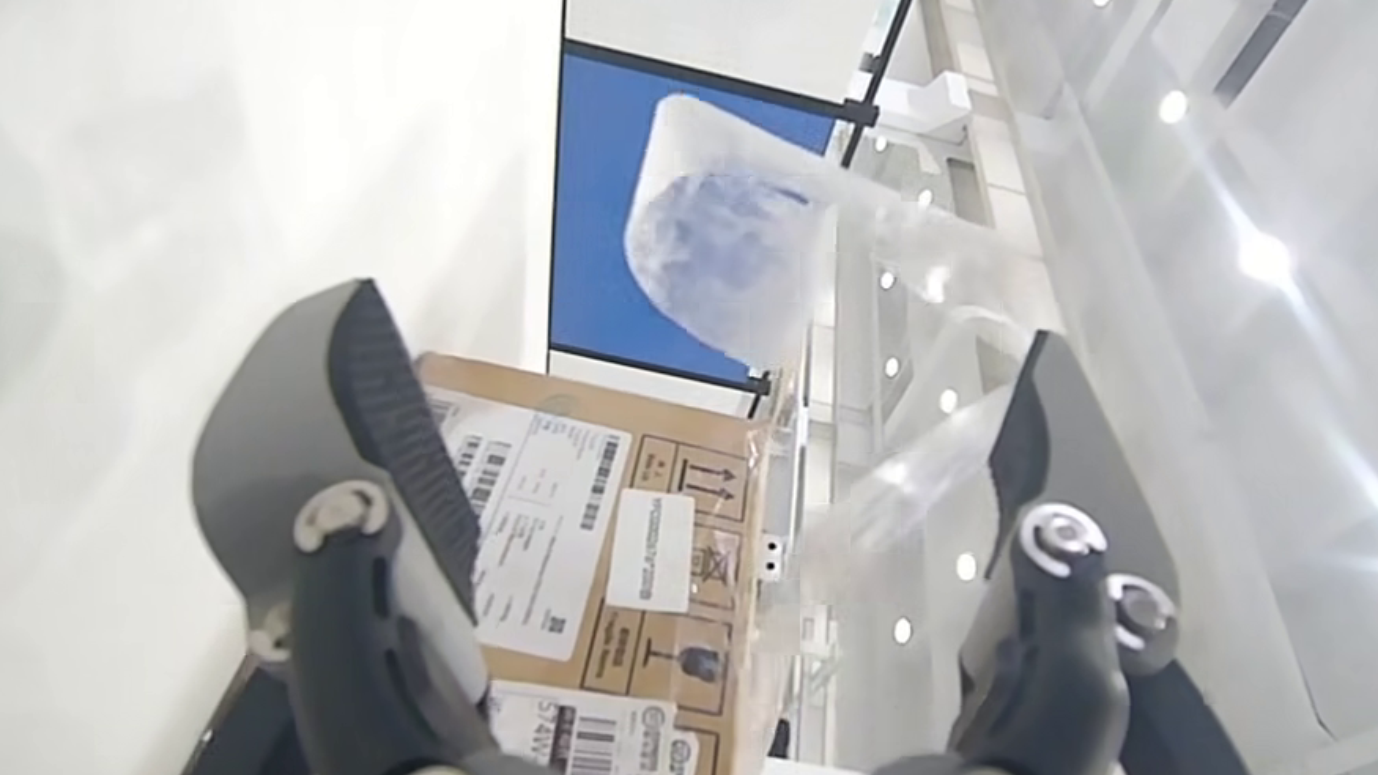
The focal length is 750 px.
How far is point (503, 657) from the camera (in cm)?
24.0
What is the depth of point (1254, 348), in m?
4.800
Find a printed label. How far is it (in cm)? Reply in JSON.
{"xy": [534, 474], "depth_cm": 28.9}
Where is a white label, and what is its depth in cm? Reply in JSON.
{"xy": [654, 526], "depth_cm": 28.9}
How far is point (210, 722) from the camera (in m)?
0.214
